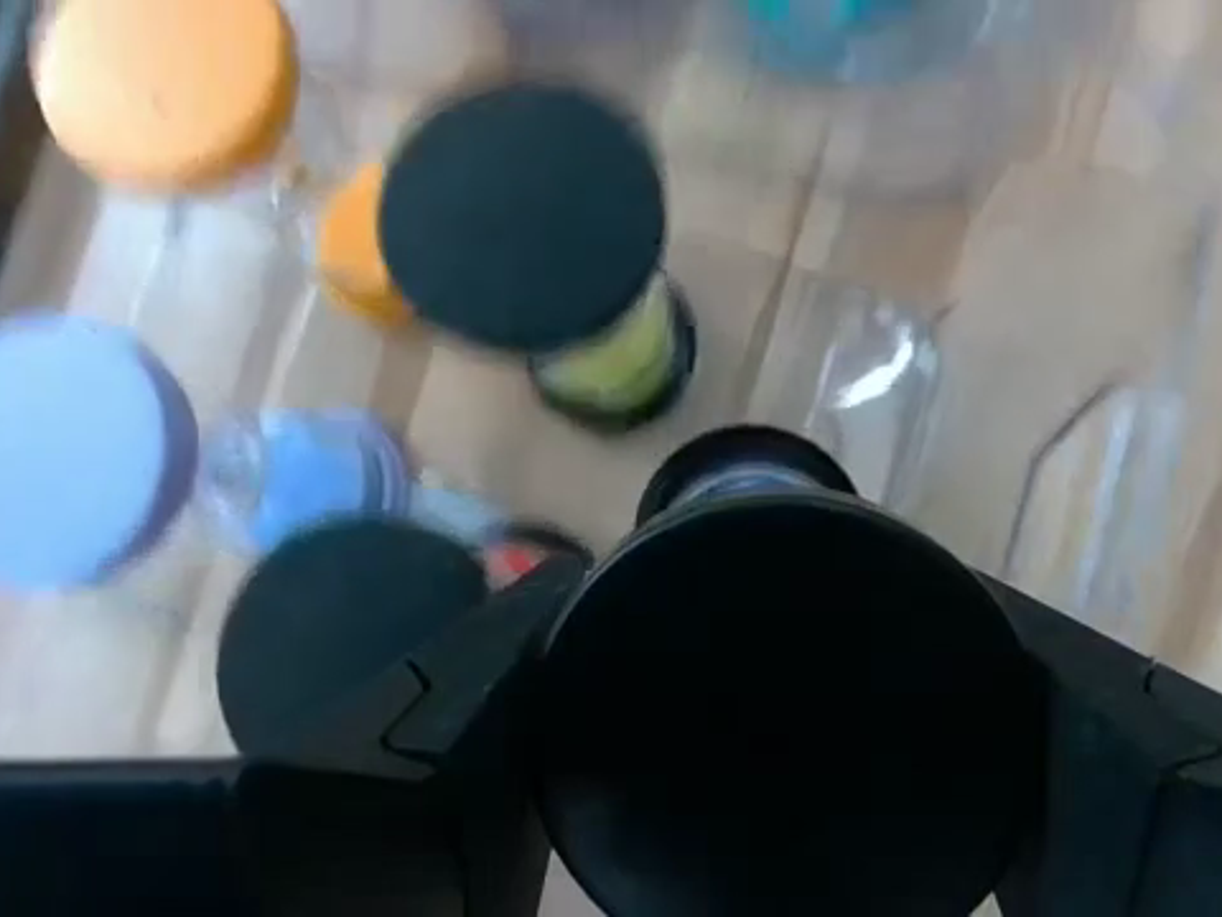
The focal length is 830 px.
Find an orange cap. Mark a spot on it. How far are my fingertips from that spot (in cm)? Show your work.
Where the fingertips would meet: at (749, 609), depth ≈ 11.0 cm
Orange cap: at (156, 82), depth ≈ 13.6 cm
Ahead = object depth - fingertip depth = 13.6 - 11.0 = 2.6 cm
Right of the fingertips ≈ -9.6 cm
Down from the fingertips ≈ -8.3 cm
Straight-line distance = √(ahead² + right² + down²) = √(2.6² + (-9.6)² + (-8.3)²) = 13.0 cm
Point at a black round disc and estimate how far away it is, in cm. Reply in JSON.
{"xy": [782, 676], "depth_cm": 7.4}
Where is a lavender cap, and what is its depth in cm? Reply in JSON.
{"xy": [49, 447], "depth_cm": 13.0}
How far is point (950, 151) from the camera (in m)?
0.229
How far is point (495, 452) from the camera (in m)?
0.231
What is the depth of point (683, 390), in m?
0.227
